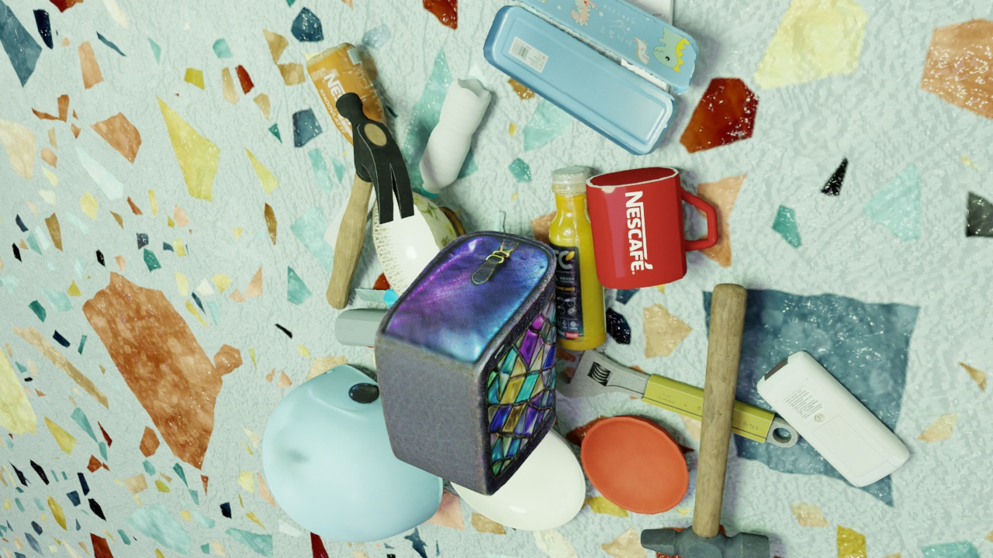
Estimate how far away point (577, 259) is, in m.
0.705
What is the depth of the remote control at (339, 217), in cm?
88.4
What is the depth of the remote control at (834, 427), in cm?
67.3
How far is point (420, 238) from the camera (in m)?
0.769
